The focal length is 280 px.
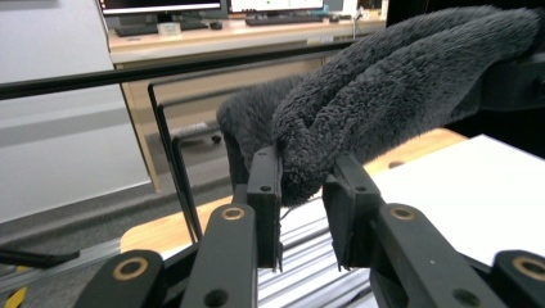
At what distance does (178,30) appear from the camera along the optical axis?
1.29 m

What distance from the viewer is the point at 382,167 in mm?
593

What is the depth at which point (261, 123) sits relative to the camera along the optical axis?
0.389 feet

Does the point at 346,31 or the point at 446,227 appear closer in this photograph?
the point at 446,227

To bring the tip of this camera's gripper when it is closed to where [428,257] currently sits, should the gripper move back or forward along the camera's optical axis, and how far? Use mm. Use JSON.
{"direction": "back", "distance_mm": 61}

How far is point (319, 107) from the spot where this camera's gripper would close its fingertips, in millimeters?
28

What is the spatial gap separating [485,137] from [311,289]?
598 mm

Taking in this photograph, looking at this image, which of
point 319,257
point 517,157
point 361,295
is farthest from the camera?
point 517,157

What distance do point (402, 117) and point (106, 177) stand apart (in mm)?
1472

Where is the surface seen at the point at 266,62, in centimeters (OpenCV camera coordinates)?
(-2.5, -36.7, 111.0)

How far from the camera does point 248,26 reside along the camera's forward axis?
1.52 m

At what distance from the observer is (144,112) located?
1.30 meters

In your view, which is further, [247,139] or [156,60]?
[156,60]

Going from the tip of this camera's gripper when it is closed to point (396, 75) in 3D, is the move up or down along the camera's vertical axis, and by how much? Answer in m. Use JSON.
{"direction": "up", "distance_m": 0.039}

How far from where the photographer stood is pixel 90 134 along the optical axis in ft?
3.94

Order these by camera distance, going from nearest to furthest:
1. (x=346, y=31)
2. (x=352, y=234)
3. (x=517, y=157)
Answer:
(x=352, y=234), (x=517, y=157), (x=346, y=31)

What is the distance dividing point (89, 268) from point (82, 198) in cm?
35.3

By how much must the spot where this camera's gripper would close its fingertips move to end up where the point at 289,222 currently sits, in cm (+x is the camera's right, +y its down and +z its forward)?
(1.8, 10.2, 33.4)

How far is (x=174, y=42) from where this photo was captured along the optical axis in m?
1.20

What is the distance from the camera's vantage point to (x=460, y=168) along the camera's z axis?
56.1cm

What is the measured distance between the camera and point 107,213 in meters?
1.37

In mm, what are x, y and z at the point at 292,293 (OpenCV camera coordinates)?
(24, 173, 346)

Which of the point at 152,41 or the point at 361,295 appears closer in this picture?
the point at 361,295

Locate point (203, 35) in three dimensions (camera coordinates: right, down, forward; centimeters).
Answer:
(-32.4, -55.7, 130.0)

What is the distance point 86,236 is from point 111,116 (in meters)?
0.56

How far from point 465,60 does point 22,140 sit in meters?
1.45

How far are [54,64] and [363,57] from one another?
127.9cm
